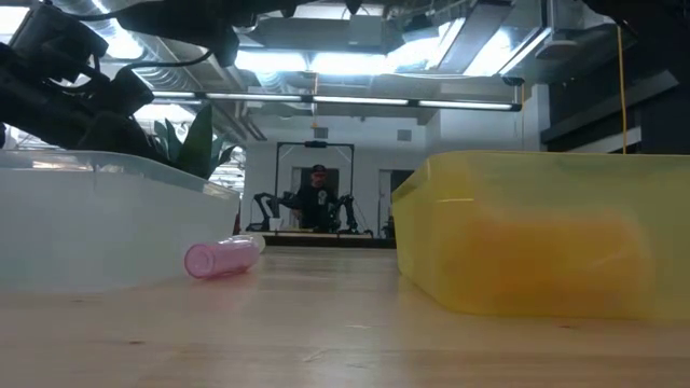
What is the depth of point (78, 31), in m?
0.38
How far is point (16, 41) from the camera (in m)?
0.36
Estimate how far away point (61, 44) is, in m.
0.37
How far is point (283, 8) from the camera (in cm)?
32.8
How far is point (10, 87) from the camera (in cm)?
35.6
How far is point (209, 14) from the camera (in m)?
0.32
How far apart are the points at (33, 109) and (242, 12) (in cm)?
24.6
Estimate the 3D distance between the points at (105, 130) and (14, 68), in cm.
14.4
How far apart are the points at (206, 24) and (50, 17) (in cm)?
18.8
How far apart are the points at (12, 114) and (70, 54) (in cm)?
8.5
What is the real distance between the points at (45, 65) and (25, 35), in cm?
3.1
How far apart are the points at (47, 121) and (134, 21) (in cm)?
17.4
